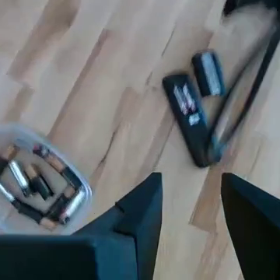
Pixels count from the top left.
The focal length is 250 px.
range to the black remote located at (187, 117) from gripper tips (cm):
24.0
